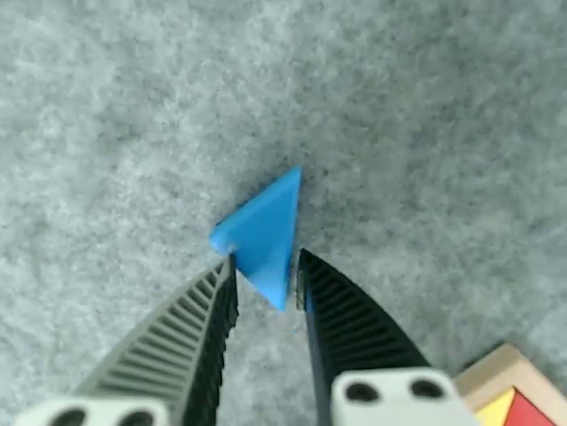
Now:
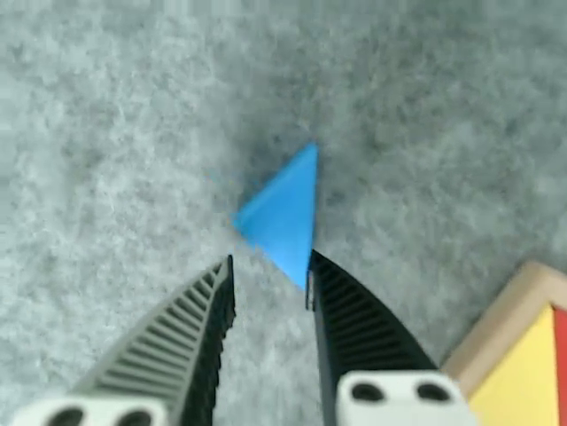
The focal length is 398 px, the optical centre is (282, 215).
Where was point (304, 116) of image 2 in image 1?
[358, 157]
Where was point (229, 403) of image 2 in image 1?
hidden
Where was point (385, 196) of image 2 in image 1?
[405, 253]
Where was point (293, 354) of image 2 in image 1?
[262, 376]
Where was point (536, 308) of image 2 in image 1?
[500, 388]
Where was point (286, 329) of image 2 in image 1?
[264, 351]
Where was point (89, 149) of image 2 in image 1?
[126, 122]
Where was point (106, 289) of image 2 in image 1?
[92, 268]
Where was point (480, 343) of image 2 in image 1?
hidden
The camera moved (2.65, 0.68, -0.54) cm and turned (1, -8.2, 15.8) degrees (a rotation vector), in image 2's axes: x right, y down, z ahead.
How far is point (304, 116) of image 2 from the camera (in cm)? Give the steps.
In image 1: (358, 157)
Lens distortion: small
Without the rotation = (358, 157) rotated by (-1, 8.2, -15.8) degrees = (399, 135)
Disparity in x = 399 - 304 = 95 px
Pixels from centre = 399 - 282 = 117 px
Depth = (focal length * move right - pixels from centre * move ahead) / disparity = (398 * 2.65 - 117 * (-0.54)) / 95 = (1054.7 - (-63.18)) / 95 = 1117.88 / 95 = 11.8 cm
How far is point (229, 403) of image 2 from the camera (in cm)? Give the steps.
In image 1: hidden, so can't triangulate
Estimated depth ~ 16.5 cm
